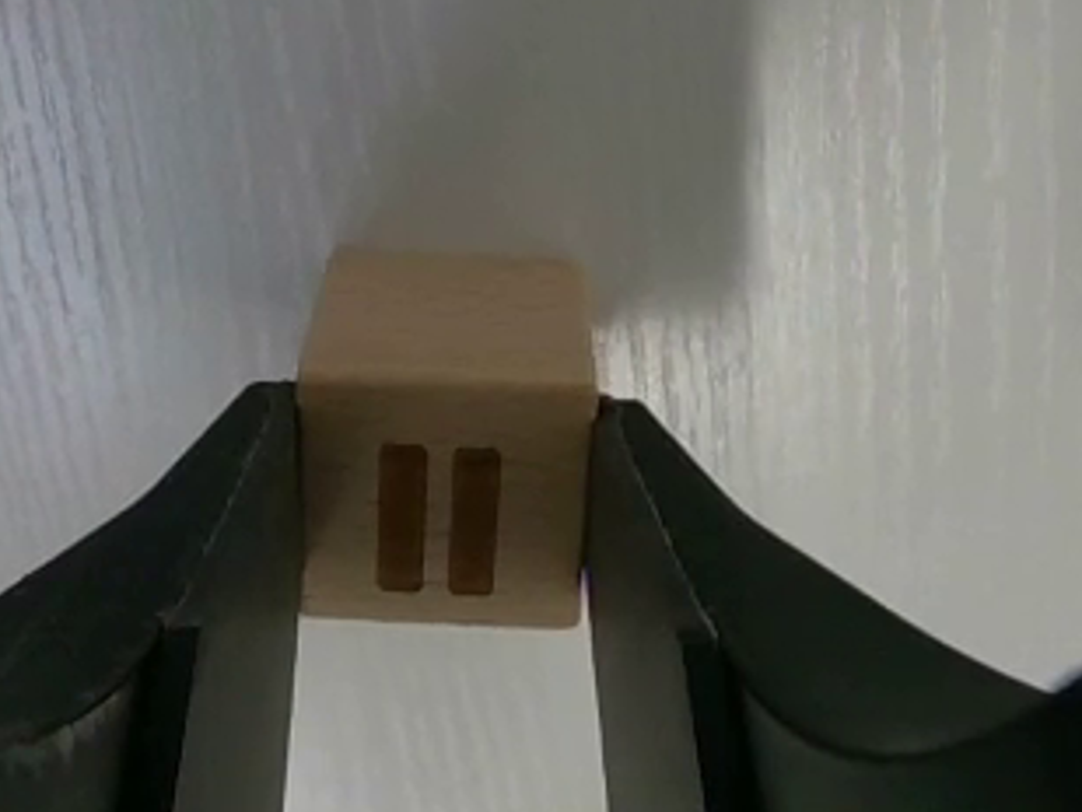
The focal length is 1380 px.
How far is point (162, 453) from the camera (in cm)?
17.1
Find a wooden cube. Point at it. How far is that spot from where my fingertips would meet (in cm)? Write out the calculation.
Where the fingertips would meet: pixel (437, 435), depth ≈ 14.9 cm
Wooden cube: pixel (449, 393), depth ≈ 13.6 cm
Forward = object depth - fingertip depth = 13.6 - 14.9 = -1.3 cm
Right of the fingertips ≈ 0.1 cm
Down from the fingertips ≈ -0.6 cm
Straight-line distance = √(forward² + right² + down²) = √((-1.3)² + 0.1² + (-0.6)²) = 1.4 cm
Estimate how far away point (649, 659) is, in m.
0.096
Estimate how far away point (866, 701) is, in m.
0.069
